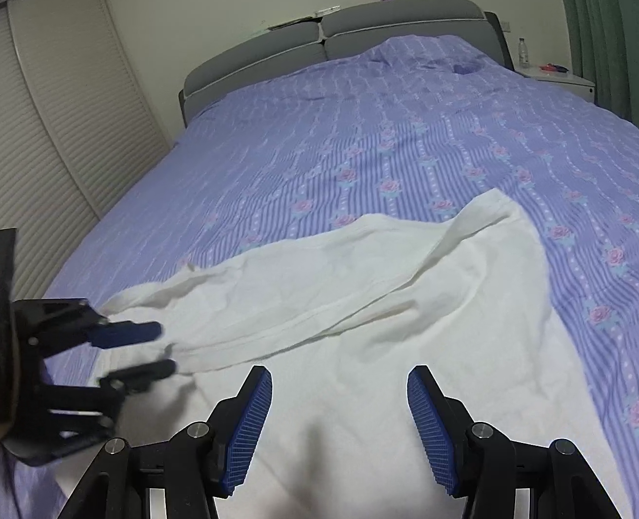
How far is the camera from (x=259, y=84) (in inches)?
52.02

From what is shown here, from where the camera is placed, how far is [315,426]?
0.171m

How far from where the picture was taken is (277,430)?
17.6 centimetres

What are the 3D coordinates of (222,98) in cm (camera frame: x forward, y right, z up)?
(141.6, -53.3, 88.4)

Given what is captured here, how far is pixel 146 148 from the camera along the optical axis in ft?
5.947

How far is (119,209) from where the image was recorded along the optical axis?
841mm

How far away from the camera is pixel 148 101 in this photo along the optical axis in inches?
70.28

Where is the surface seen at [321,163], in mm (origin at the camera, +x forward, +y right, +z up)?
(438, 2, 145)

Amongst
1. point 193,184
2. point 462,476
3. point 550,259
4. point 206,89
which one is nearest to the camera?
point 462,476

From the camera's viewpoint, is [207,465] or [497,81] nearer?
[207,465]

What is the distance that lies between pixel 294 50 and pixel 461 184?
4.857 ft

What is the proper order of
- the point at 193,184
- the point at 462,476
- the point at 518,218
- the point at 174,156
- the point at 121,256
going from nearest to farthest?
the point at 462,476, the point at 518,218, the point at 121,256, the point at 193,184, the point at 174,156

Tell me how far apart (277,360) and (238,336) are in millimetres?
46

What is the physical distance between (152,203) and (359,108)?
1.801ft

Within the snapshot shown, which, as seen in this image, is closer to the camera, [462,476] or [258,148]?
[462,476]

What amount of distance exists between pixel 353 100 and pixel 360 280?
2.241 feet

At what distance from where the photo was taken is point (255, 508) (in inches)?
5.43

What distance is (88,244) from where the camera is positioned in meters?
0.722

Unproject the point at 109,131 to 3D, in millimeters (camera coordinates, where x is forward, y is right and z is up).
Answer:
(1483, -1374, 872)

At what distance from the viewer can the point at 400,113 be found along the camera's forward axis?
0.536 metres

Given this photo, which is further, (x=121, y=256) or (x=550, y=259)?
(x=121, y=256)

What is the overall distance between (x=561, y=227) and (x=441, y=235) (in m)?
0.123

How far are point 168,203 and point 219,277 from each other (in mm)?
404
